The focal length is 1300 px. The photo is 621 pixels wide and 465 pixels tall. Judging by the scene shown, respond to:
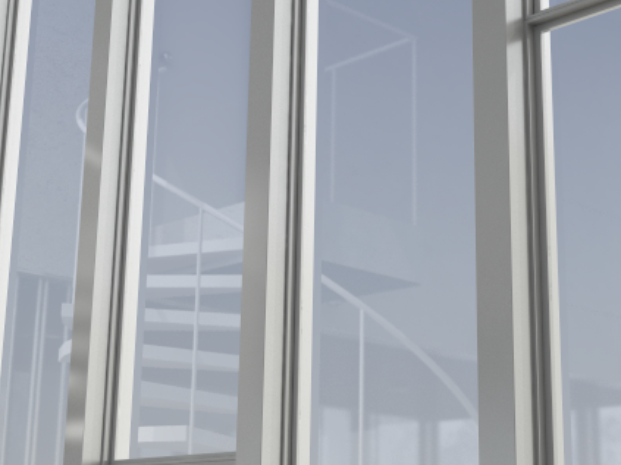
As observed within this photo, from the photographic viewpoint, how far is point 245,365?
3887 millimetres

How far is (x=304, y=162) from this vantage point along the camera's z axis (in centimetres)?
404

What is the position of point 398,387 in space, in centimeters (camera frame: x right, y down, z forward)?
(24, 43, 358)

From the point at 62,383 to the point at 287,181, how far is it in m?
1.35

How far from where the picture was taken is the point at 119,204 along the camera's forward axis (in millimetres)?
4687

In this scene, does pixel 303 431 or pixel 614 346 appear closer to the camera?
pixel 614 346

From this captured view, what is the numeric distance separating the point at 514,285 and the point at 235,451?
1215 mm

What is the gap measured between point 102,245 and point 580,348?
202 centimetres

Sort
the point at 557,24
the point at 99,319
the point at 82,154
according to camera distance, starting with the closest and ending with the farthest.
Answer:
the point at 557,24 → the point at 99,319 → the point at 82,154

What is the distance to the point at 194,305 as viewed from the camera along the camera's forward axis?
4308mm

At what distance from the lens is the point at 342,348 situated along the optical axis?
3.77 meters

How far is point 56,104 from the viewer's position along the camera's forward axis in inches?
205

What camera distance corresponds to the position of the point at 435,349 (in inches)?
138

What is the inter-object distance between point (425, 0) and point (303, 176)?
0.66m

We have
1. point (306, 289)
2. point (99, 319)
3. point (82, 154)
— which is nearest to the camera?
point (306, 289)

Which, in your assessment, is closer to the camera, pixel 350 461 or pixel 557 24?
pixel 557 24

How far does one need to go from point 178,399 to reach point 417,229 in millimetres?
1121

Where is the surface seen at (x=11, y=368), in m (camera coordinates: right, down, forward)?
(-1.17, 0.53, 5.08)

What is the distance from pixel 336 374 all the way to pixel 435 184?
63 cm

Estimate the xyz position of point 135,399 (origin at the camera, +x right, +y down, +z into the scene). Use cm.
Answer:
(-60, 57, 445)

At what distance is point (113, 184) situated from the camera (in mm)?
4697

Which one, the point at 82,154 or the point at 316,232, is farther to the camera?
the point at 82,154

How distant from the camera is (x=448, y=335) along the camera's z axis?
11.4ft
